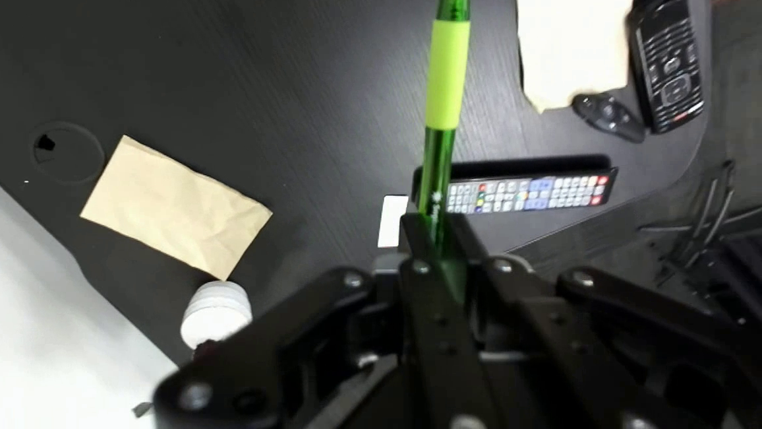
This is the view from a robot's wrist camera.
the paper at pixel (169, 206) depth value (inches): 19.6
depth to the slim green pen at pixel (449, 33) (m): 0.133
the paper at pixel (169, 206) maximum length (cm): 16.3
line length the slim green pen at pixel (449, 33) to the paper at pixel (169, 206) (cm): 42.4
